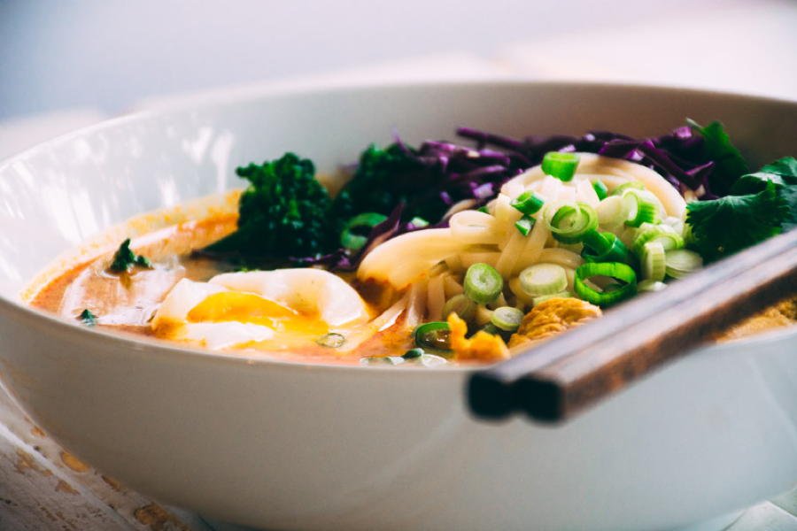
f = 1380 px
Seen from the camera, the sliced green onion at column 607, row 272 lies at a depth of thirty-eight centimetres.
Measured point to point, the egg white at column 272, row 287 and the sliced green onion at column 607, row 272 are ten centimetres apart.
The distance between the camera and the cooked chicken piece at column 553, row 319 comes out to thirty-five centimetres.
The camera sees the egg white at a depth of forty-two centimetres.
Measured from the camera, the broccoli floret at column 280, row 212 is forty-six centimetres away.
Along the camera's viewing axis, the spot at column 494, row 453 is twenty-nine centimetres out.
